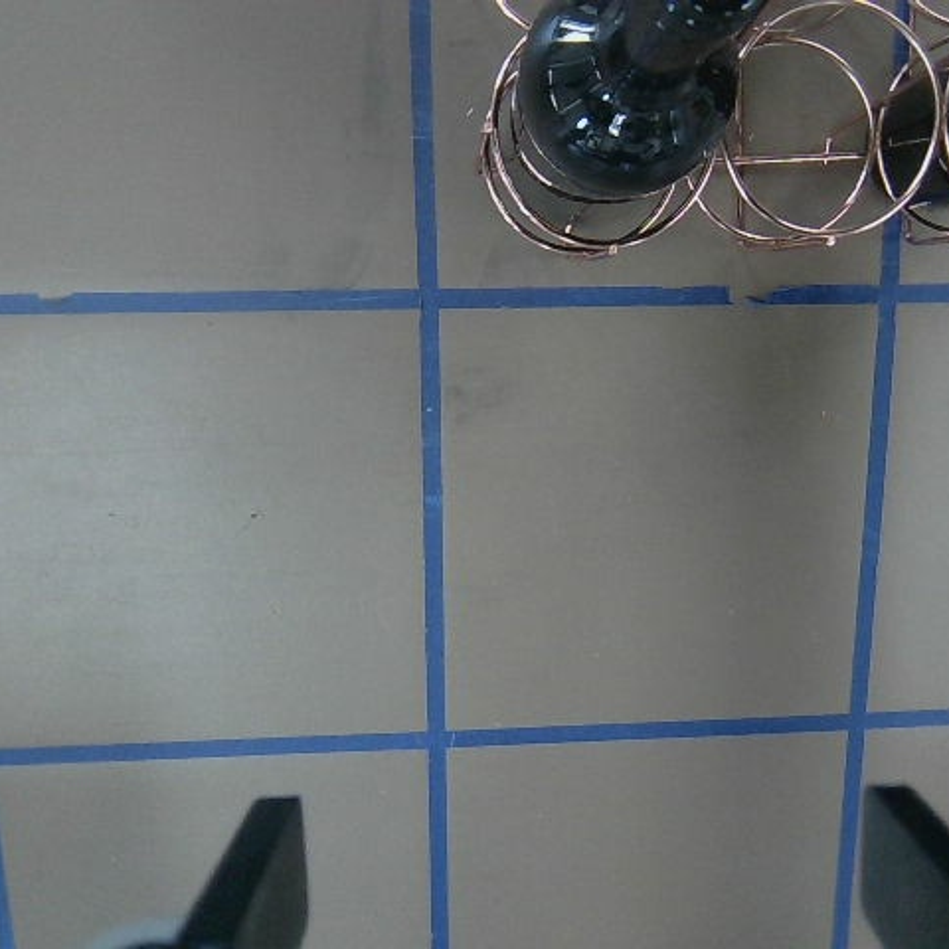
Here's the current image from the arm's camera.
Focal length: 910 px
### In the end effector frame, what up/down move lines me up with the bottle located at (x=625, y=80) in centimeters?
Nudge it 16.2 centimeters up.

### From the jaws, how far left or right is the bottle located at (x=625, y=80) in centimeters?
My estimate is 2.1 centimeters right.

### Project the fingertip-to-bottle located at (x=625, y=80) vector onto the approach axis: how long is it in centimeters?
It's 11.7 centimeters.

